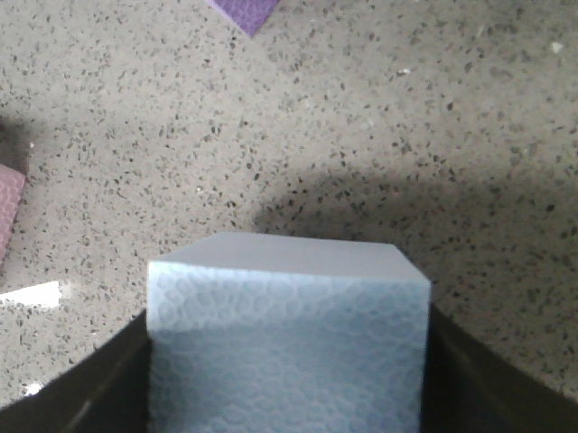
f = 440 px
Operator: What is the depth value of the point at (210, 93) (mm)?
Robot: About 174 millimeters.
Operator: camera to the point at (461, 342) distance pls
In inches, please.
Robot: About 3.5 inches.
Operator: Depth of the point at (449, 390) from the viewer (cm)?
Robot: About 8.4 centimeters.
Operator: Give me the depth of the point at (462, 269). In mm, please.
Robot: About 151 millimeters.
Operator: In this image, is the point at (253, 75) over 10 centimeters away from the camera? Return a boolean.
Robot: True
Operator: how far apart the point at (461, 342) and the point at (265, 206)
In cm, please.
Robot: About 9.5 centimeters.
